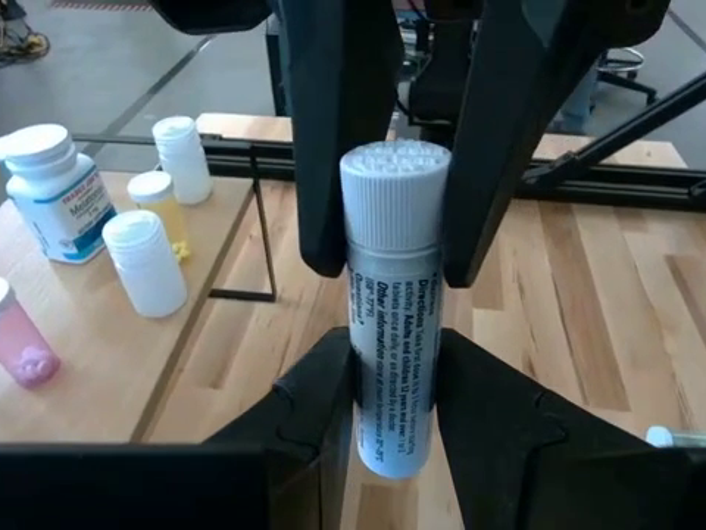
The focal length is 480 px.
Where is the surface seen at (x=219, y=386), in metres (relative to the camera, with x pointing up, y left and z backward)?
(-0.110, 0.120, -0.430)

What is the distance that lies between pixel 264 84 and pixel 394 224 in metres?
3.041

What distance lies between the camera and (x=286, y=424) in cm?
6.3

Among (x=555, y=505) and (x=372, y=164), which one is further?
(x=372, y=164)

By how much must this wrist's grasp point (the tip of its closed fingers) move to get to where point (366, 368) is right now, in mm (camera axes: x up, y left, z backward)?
(-1, 8, 14)

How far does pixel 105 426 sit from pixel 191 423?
16.9cm

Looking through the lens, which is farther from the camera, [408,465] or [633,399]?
[633,399]

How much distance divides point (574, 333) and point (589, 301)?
0.052 m

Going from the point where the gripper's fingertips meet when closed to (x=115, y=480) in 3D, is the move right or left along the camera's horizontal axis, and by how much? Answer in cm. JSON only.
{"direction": "left", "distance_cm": 2.8}

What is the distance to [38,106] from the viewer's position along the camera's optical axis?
8.922 ft

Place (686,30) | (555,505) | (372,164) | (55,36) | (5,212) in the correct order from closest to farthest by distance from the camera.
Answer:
(555,505) → (372,164) → (5,212) → (686,30) → (55,36)

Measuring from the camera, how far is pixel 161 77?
297.7 centimetres

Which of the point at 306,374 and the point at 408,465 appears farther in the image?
the point at 408,465

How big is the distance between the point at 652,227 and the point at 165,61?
333.3 cm

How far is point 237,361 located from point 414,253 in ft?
1.306

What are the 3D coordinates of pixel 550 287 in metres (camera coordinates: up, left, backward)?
(-0.025, -0.213, -0.509)

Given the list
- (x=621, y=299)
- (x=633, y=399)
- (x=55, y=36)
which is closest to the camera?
(x=633, y=399)

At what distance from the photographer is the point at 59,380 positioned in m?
0.263

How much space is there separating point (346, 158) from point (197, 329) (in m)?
0.434

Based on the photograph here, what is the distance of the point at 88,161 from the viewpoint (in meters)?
0.321

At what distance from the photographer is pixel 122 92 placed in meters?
2.846

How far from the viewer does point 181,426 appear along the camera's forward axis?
0.401 metres

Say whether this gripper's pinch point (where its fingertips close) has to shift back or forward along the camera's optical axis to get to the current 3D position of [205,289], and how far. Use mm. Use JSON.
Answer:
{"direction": "forward", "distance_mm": 210}

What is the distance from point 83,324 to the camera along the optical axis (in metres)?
0.293

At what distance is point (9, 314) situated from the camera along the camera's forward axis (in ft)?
0.765

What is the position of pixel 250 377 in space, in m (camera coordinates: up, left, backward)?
(-0.103, 0.093, -0.436)

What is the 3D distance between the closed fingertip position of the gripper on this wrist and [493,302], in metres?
0.411
